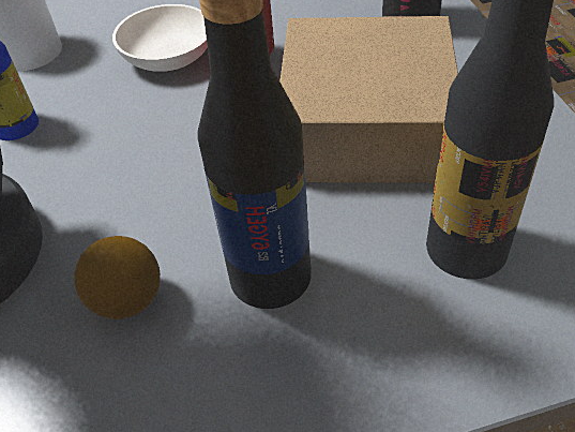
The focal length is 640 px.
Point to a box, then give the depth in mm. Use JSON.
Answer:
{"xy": [369, 95], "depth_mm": 501}

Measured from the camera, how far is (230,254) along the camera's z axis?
420mm

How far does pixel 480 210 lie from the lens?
404 millimetres

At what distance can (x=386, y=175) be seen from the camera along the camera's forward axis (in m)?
0.519

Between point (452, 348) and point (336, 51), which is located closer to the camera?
point (452, 348)

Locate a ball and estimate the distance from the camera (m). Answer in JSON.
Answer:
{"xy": [117, 277], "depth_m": 0.415}

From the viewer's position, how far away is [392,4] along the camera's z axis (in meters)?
0.651

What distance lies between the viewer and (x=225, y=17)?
30.1cm

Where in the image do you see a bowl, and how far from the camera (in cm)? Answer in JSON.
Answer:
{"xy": [162, 36], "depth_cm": 68.5}

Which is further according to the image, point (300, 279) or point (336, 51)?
point (336, 51)

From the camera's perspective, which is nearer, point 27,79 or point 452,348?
point 452,348

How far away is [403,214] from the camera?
0.502 meters

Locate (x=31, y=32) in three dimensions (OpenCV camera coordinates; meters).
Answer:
(-0.253, -0.181, 0.646)

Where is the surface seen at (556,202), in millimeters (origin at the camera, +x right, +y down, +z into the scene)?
(211, -11, 500)

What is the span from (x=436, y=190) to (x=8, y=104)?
0.379 meters

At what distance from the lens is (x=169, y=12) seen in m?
0.683

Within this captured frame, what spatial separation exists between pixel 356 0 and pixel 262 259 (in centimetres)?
42.2

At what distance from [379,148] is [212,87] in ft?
0.641

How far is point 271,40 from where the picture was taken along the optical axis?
655mm

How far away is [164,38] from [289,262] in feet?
1.204
